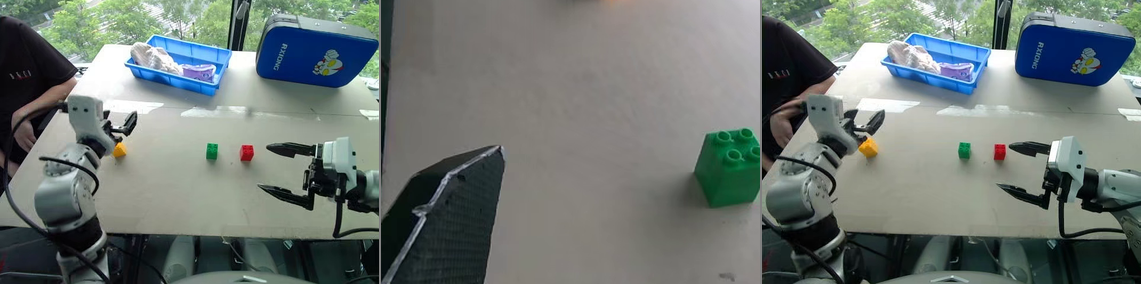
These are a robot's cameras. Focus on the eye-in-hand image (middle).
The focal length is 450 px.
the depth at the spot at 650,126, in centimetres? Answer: about 30.7 centimetres
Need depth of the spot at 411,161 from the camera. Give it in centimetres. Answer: about 28.7 centimetres
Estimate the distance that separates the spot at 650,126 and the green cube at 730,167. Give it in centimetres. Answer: about 7.8 centimetres
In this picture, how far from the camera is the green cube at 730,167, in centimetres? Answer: about 24.0 centimetres
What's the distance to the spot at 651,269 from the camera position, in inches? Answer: about 9.4 inches
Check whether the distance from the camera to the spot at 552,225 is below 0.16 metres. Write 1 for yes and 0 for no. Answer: 0
